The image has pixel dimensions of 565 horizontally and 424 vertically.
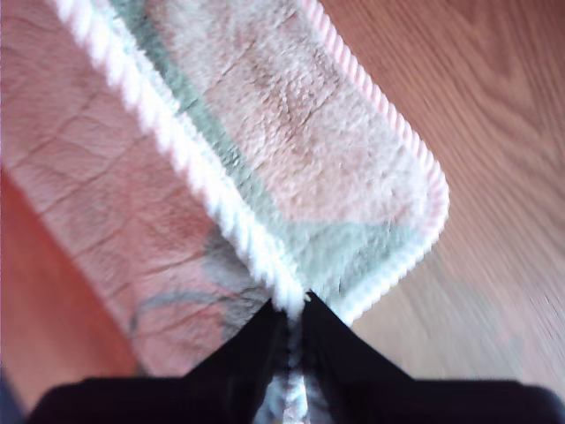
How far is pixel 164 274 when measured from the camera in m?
0.177

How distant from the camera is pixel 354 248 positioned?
0.193 m

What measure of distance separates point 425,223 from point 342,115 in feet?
0.228

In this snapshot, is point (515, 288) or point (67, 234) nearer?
point (67, 234)

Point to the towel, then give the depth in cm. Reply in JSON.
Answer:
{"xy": [292, 115], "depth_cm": 18.5}

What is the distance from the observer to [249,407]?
0.068 metres

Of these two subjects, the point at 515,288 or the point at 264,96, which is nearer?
the point at 264,96

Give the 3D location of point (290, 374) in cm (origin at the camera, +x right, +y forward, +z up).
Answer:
(0.1, 11.7, -4.7)

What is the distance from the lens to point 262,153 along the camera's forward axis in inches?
7.16

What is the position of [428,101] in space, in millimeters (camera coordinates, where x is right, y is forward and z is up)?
(73, 208, 59)

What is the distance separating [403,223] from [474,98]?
79 millimetres

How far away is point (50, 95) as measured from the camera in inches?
6.77

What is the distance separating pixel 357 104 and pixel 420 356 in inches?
5.12

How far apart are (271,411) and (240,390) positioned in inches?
1.39

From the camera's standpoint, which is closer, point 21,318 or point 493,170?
point 21,318

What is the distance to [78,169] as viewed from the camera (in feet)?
0.572

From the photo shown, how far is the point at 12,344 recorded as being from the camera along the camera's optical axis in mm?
172

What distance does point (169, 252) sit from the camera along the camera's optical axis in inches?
6.95
